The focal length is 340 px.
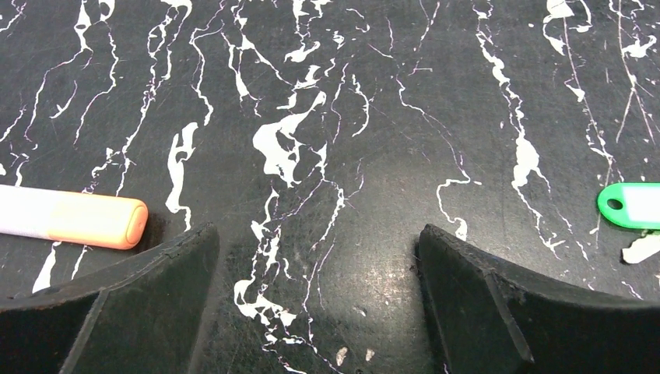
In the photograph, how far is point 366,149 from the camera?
0.570ft

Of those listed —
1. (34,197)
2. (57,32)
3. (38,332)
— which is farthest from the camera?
(57,32)

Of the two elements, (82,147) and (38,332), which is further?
(82,147)

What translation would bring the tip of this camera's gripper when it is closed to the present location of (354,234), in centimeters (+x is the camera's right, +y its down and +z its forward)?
(1.7, 0.3, 0.9)

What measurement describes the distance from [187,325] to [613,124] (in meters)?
0.218

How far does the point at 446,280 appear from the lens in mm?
117

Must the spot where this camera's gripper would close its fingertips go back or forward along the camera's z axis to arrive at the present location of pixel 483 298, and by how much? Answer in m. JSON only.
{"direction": "back", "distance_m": 0.059}

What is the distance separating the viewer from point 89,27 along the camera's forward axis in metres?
0.220

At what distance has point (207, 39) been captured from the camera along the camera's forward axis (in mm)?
209

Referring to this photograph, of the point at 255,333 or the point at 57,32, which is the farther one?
the point at 57,32

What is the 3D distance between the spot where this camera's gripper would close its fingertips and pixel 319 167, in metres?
0.037

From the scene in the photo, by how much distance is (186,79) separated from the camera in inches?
7.82

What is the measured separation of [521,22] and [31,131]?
295 millimetres

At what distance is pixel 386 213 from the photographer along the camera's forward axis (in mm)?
161

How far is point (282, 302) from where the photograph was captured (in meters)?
0.149

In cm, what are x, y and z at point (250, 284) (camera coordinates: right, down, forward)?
(-3.3, 4.3, 15.3)

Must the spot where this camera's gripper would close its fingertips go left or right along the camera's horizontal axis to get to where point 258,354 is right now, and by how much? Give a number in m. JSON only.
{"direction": "left", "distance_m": 0.026}

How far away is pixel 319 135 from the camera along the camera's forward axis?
179 mm

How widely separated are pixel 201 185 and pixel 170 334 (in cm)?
8.6

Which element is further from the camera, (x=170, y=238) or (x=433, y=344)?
(x=170, y=238)

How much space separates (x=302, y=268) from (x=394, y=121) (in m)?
0.090

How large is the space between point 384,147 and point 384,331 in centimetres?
8.8

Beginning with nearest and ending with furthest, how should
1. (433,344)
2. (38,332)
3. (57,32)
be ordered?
(38,332) → (433,344) → (57,32)

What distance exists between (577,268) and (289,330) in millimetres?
129

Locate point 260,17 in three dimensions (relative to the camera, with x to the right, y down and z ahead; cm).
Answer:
(-4.0, -11.0, 21.3)

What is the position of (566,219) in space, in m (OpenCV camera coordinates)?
(0.112, 0.013, 0.154)

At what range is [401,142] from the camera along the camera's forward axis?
0.571 ft
